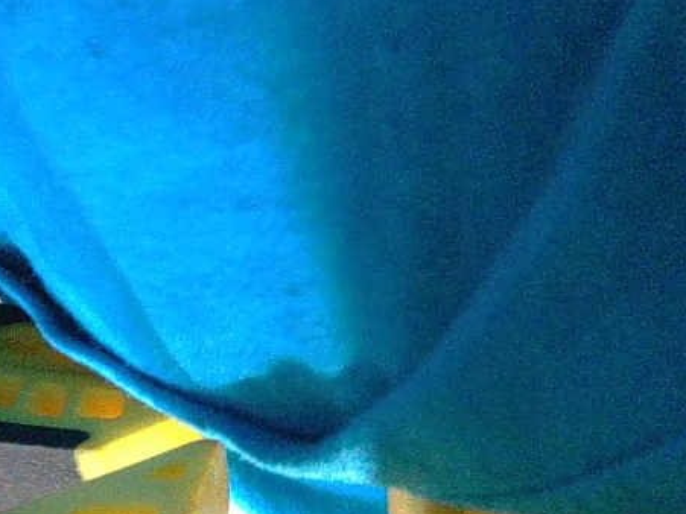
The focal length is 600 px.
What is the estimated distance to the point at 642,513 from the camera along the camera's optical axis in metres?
0.065

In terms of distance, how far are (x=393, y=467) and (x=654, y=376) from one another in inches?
1.34

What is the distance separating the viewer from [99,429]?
0.130m

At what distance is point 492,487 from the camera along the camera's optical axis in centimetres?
7.3

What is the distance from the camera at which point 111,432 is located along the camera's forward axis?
130mm

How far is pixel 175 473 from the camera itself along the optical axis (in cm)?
7.8

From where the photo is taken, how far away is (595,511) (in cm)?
6.7

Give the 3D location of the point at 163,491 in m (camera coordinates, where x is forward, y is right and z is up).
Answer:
(0.072, -0.022, -0.029)

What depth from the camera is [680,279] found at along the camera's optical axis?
0.062 metres

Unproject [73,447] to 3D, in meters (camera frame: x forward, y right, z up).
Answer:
(0.123, -0.057, -0.041)

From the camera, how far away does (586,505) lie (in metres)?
0.068

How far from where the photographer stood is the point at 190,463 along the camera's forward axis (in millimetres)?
80

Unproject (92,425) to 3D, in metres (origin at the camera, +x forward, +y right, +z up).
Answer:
(0.131, -0.057, -0.038)
